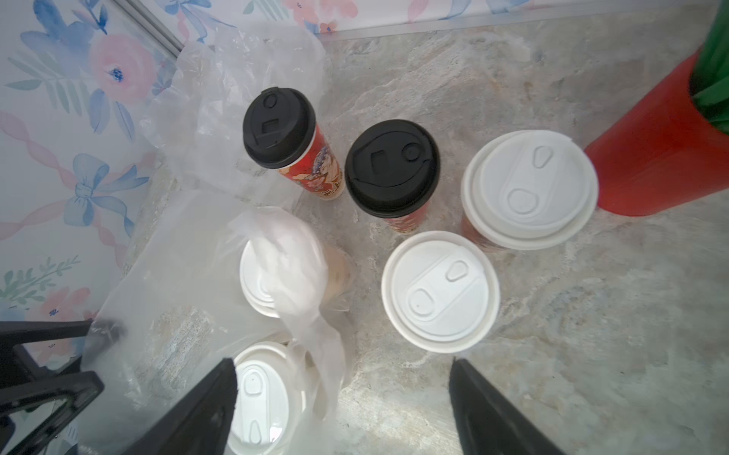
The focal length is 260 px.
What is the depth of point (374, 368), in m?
0.367
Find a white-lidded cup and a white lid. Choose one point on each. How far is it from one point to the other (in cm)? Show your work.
White-lidded cup: at (530, 177), depth ≈ 19.2 cm
White lid: at (441, 297), depth ≈ 19.2 cm
Gap across the image ≈ 10.8 cm
Depth gap = 19.2 − 19.2 = 0.0 cm
Total distance = √(gap across the image² + depth gap²) = √(10.8² + 0.0²) = 10.8 cm
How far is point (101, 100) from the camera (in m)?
0.553
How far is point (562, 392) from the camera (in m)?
0.300
